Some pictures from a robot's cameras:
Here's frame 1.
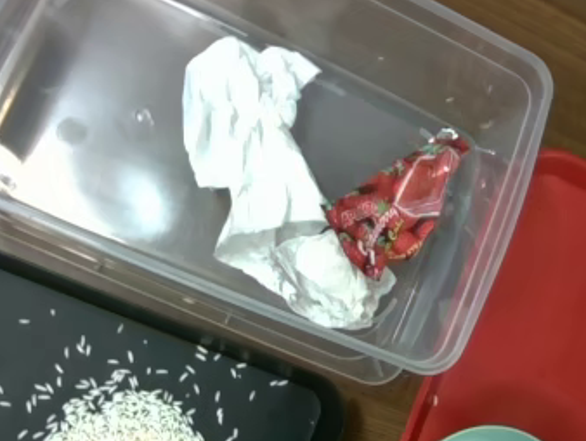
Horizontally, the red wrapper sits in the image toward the right.
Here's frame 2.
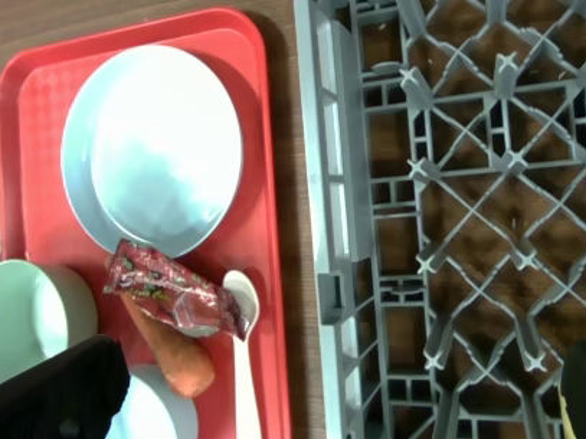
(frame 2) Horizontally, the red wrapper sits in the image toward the left.
